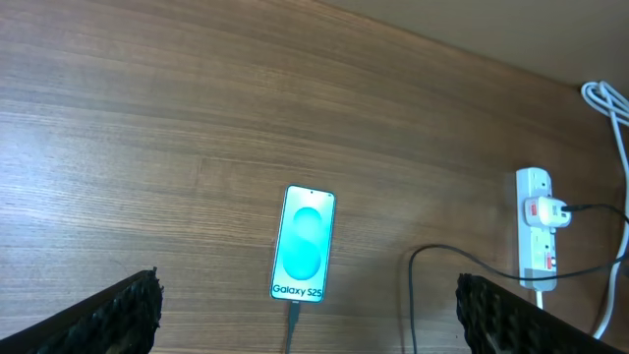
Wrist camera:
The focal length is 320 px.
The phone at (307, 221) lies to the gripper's left.
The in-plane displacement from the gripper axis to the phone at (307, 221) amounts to 1 cm left and 17 cm down.
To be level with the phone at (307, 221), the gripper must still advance 29 cm.
